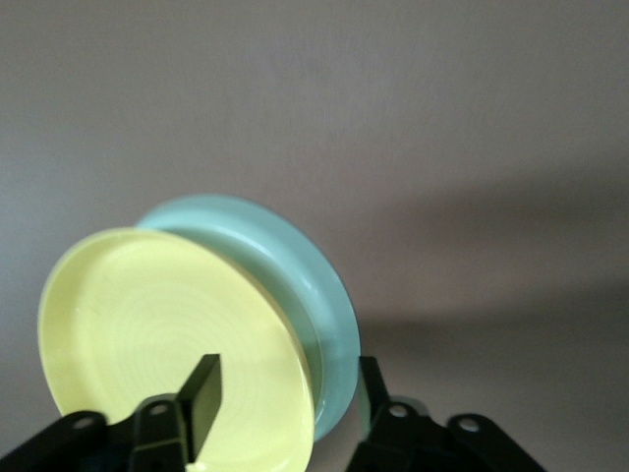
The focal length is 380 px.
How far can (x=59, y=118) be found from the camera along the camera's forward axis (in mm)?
237

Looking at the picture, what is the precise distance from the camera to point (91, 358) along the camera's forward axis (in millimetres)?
246

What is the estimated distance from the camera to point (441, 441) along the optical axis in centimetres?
10.7

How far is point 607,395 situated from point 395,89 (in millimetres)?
175

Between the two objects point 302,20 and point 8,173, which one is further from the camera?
point 8,173

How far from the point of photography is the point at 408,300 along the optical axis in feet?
0.644

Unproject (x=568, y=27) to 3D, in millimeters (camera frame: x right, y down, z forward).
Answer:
(102, -85, 153)

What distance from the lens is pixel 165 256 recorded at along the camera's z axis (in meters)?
0.214

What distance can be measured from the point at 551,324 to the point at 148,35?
0.256 m

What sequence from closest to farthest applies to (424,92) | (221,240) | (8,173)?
1. (424,92)
2. (221,240)
3. (8,173)

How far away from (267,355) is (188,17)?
0.186m

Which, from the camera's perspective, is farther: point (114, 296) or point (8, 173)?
point (8, 173)

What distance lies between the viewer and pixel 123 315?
0.771 ft

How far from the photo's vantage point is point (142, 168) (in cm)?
22.7

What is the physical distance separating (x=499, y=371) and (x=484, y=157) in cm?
10.6

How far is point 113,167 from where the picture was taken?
0.233 m

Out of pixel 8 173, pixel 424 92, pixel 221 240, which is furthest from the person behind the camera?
pixel 8 173

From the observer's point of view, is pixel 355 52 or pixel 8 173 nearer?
pixel 355 52

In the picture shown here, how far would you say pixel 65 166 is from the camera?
9.60 inches

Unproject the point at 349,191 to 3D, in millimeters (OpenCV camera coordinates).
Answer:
(16, -23, 193)

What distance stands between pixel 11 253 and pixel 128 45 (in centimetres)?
17.9

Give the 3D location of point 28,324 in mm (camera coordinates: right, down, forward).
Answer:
(-219, 66, 286)

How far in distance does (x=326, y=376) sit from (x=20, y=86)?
0.262 m
